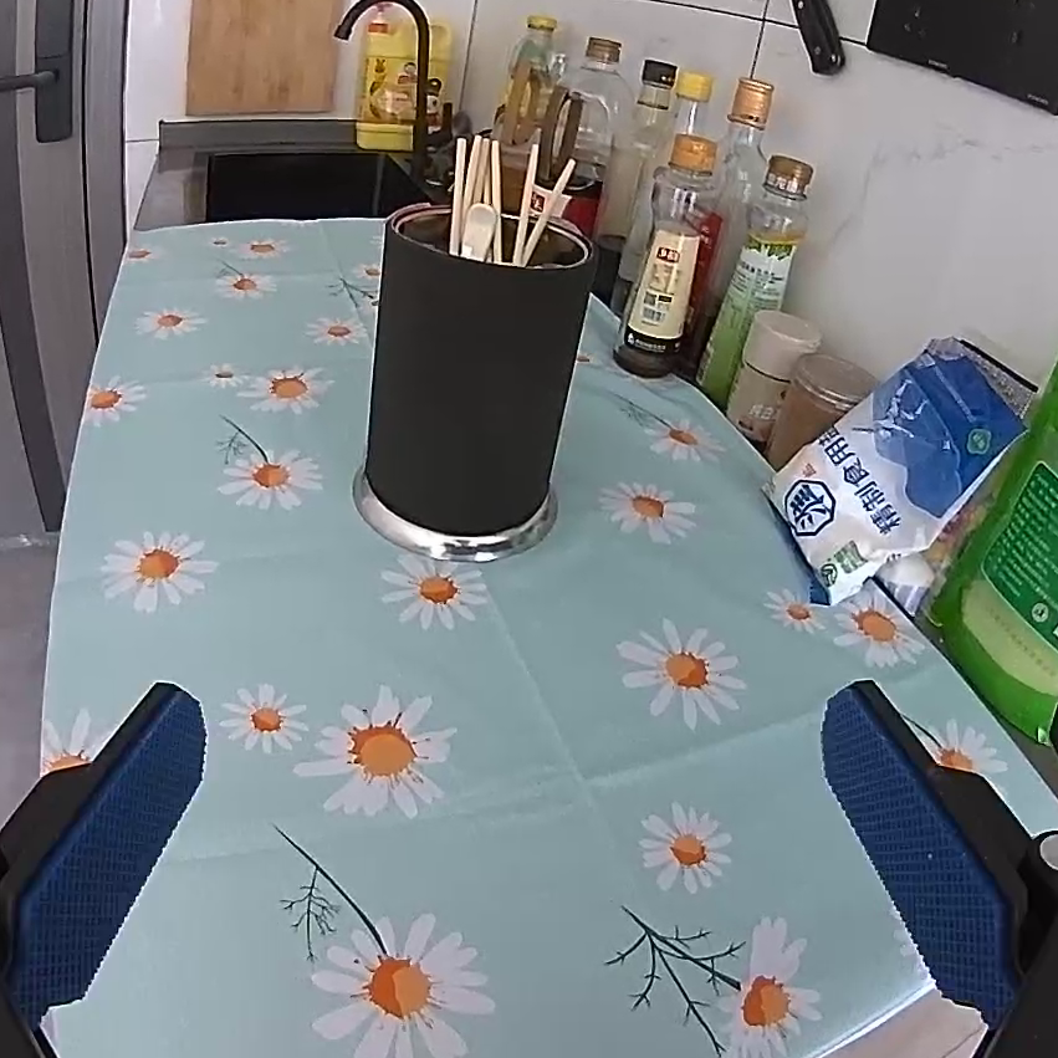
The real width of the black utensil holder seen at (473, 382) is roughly 99 millimeters.
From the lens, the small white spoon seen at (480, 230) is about 397 millimeters away.
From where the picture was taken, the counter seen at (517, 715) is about 330 millimeters away.
